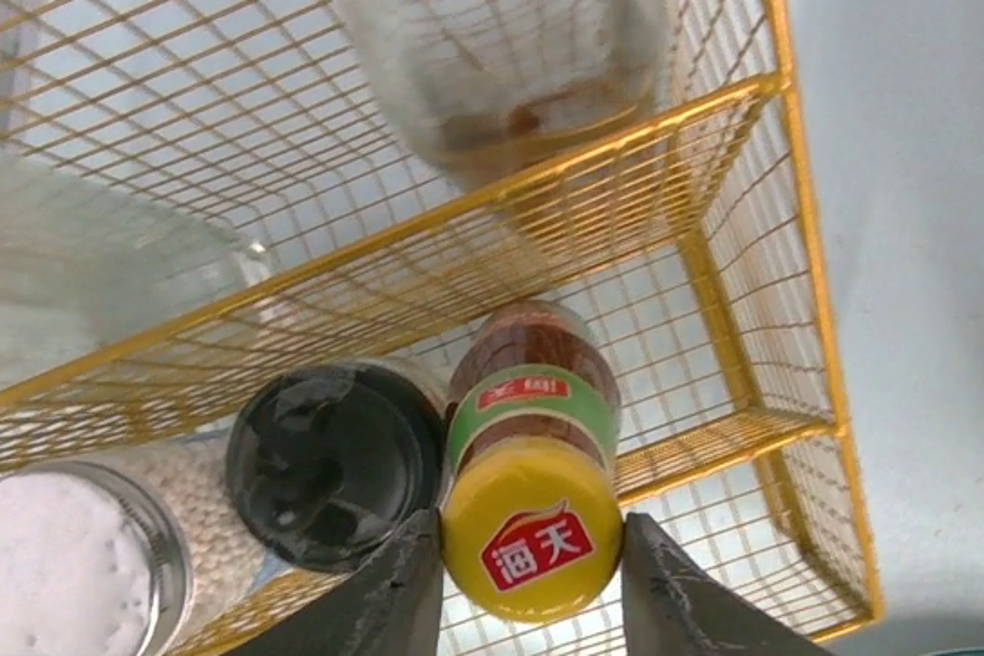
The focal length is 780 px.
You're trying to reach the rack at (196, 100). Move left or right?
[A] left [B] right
[A] left

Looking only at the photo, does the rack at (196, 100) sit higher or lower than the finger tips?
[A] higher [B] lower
[A] higher

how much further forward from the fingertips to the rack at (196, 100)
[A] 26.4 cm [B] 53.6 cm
[A] 26.4 cm

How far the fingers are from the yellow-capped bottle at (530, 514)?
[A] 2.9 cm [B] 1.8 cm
[B] 1.8 cm

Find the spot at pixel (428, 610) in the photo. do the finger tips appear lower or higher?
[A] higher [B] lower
[A] higher

